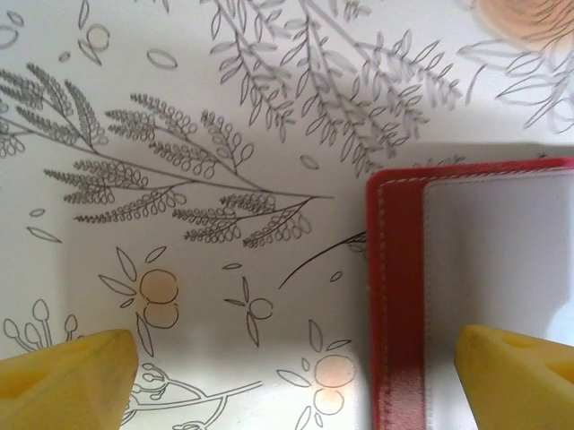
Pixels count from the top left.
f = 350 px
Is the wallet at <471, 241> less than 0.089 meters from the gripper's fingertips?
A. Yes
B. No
A
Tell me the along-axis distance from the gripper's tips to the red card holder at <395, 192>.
2.0 centimeters
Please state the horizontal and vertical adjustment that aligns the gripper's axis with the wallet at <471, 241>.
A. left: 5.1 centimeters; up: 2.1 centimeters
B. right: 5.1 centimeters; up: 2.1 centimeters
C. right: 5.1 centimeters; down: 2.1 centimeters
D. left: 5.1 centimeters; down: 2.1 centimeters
B
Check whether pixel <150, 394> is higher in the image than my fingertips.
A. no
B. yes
A
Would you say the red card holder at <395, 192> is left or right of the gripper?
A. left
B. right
B
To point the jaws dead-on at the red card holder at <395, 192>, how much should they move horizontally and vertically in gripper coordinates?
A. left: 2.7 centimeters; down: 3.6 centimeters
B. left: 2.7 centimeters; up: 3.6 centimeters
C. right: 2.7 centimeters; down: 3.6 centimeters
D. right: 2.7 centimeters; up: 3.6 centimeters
D
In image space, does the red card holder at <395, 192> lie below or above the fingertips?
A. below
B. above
B
